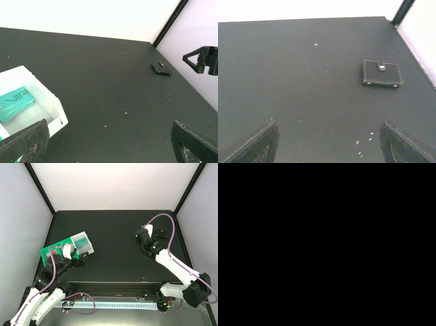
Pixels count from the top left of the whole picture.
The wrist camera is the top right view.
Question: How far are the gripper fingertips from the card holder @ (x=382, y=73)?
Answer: approximately 0.336 metres

